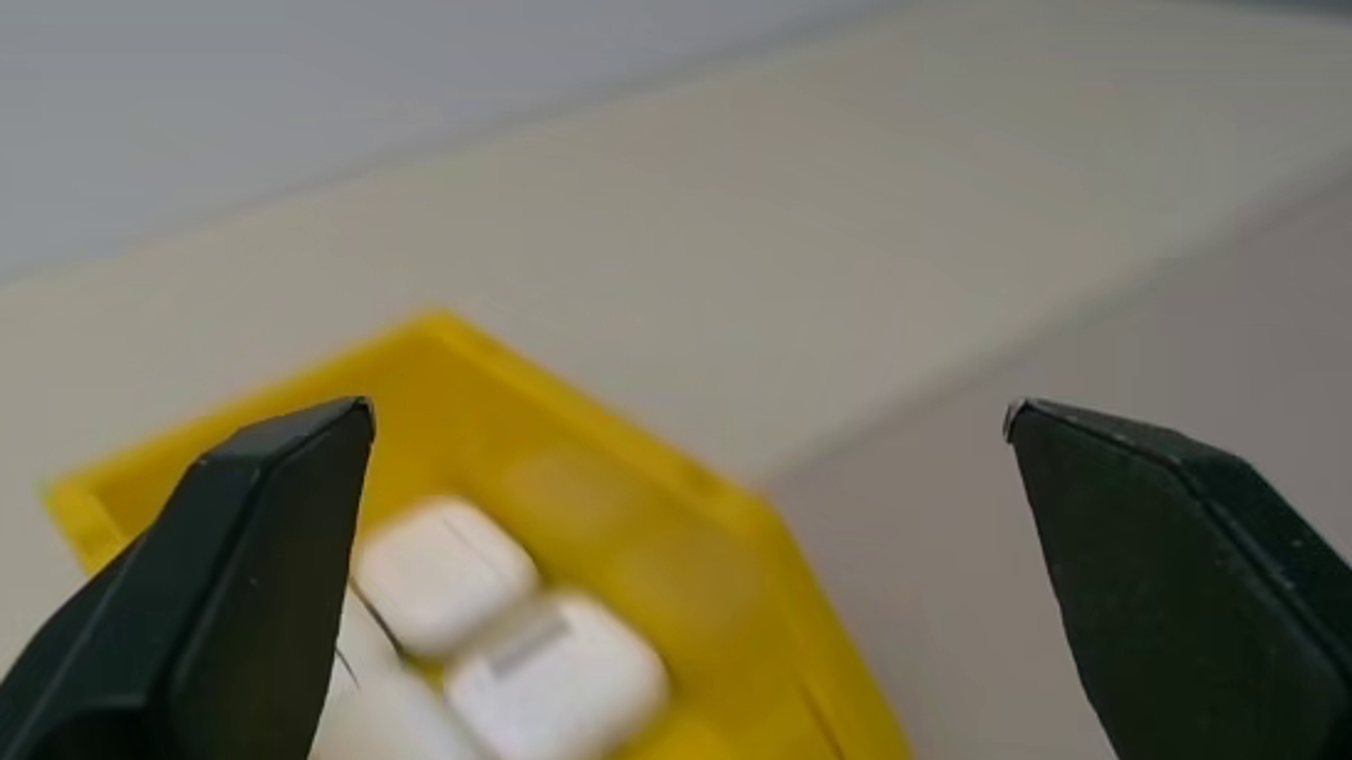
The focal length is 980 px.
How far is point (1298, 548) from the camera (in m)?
0.069
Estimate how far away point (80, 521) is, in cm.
23.7
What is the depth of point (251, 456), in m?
0.077
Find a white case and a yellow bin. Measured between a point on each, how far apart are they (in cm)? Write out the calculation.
White case: pixel (565, 684), depth ≈ 24.0 cm
Yellow bin: pixel (776, 753), depth ≈ 20.9 cm
Gap across the image ≈ 4.7 cm
Depth gap = 24.0 - 20.9 = 3.1 cm
Distance = sqrt(gap across the image^2 + depth gap^2) = sqrt(4.7^2 + 3.1^2) = 5.6 cm
